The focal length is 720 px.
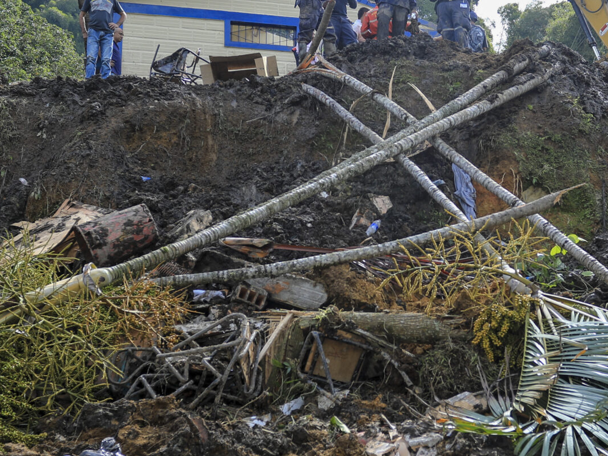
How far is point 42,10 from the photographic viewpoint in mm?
32881

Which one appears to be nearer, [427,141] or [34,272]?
[34,272]

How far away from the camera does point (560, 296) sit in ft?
14.0

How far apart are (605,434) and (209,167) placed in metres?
5.80

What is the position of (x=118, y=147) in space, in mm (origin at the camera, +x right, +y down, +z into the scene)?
(-1983, -871, 7799)

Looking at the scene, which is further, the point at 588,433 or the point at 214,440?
the point at 214,440

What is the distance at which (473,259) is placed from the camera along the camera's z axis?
4580 millimetres

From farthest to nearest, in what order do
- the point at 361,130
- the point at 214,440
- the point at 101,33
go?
the point at 101,33, the point at 361,130, the point at 214,440

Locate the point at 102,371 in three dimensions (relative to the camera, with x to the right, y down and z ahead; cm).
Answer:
(-121, 86, 440)

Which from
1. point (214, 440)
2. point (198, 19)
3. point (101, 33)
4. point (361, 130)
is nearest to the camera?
point (214, 440)

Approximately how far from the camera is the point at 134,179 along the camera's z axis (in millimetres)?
7578

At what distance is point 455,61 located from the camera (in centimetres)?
858

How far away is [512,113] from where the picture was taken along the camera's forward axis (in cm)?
756

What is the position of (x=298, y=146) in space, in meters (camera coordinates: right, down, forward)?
(-0.05, -0.92, 8.09)

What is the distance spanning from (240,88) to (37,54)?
17240 millimetres

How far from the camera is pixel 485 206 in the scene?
6.95 metres

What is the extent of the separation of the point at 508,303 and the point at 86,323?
2465 millimetres

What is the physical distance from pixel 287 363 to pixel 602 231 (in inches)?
142

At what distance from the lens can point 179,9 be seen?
17058 mm

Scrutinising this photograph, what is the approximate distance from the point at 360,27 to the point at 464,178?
25.3 feet

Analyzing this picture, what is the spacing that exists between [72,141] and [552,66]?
5312 mm

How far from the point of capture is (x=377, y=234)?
21.1 feet

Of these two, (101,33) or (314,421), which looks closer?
(314,421)
